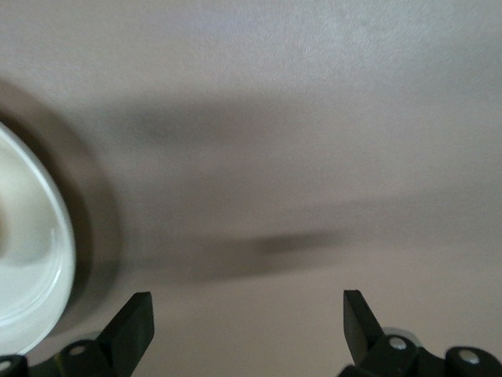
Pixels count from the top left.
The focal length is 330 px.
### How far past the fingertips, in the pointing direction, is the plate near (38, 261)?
For the fingertips to be even with the plate, the arm must advance 52 mm.

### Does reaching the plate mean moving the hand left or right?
For alignment with the plate, the direction of travel is left.

